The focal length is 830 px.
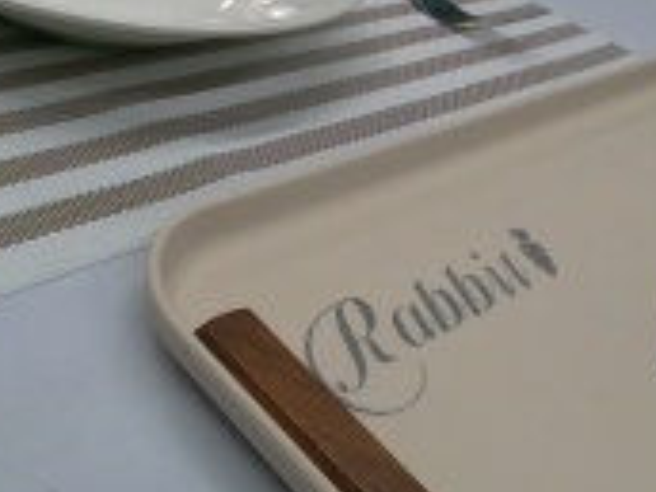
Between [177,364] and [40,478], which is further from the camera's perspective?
[177,364]

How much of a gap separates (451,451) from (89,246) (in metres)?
0.10

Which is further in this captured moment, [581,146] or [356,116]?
[581,146]

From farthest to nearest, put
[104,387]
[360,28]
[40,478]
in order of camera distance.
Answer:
[360,28], [104,387], [40,478]

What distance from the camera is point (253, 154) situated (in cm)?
26.2

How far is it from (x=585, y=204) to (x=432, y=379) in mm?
114

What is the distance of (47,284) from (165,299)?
0.111ft

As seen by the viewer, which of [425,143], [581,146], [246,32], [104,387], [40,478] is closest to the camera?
[40,478]

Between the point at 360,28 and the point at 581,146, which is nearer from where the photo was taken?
the point at 581,146

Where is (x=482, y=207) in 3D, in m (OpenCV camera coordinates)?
(0.046, -0.012, 0.269)

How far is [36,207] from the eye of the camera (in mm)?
210

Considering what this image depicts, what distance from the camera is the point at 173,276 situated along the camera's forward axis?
199 millimetres

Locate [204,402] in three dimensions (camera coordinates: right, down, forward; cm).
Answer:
(-2.7, 3.4, 17.9)

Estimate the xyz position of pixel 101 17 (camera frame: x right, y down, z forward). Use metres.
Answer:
(-0.066, -0.067, 0.231)

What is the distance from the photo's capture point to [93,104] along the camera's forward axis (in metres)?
0.26

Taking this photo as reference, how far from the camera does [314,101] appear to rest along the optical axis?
30.0cm

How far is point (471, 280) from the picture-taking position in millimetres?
239

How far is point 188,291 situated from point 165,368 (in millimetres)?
24

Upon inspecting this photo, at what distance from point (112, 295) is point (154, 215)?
0.116 ft

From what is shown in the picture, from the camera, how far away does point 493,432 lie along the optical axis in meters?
0.20

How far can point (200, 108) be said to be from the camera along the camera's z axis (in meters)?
0.27

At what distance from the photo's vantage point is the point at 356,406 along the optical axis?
0.19 m

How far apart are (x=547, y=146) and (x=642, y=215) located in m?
0.04
